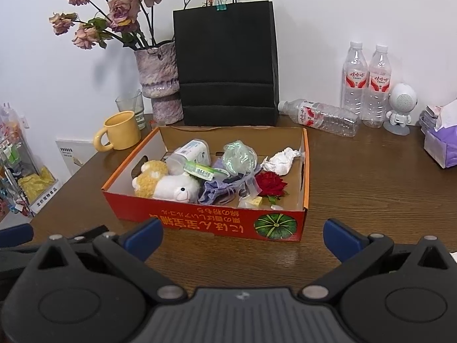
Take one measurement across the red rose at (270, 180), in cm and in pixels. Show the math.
True span ~ 4.2 cm
Edge pixels: (270, 195), (271, 171)
Span in the image = sqrt((271 - 270)**2 + (195 - 171)**2) = 24 px
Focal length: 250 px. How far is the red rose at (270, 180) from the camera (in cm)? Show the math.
Depth = focal length * true span / span in the image = 250 * 4.2 / 24 = 43.8 cm
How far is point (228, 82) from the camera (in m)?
0.594
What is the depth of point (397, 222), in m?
0.347
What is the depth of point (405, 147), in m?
0.525
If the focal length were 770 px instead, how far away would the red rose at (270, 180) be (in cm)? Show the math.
Depth = focal length * true span / span in the image = 770 * 4.2 / 24 = 134.8 cm
